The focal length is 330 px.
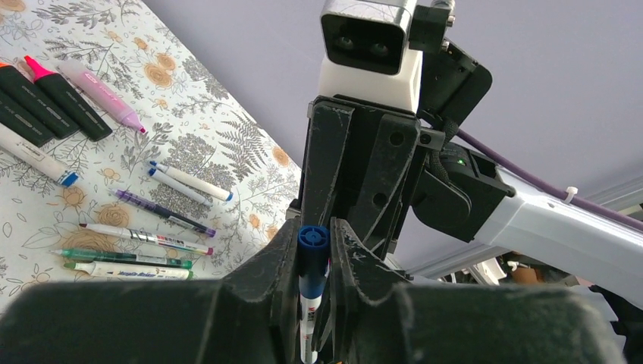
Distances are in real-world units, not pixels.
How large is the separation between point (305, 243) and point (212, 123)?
0.435 meters

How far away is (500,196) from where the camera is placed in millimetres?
253

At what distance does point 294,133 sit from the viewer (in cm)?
62.5

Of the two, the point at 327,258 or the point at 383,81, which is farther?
the point at 383,81

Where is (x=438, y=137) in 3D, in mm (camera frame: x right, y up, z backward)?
(64, 27, -181)

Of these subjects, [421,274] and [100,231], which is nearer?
[100,231]

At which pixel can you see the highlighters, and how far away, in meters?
[64, 98], 0.323 meters

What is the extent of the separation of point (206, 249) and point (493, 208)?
0.978 ft

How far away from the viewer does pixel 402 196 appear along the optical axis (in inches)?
8.02

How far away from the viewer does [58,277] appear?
0.856 feet

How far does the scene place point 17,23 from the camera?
339 millimetres

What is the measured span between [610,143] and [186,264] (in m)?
0.668

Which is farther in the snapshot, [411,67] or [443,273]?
[443,273]

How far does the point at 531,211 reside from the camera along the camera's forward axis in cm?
25.7

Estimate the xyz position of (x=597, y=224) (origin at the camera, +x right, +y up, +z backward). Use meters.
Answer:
(0.224, -0.031, -0.263)

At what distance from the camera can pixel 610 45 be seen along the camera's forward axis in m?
0.467

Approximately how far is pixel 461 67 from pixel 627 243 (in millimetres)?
199

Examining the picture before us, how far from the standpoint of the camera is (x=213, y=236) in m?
0.399
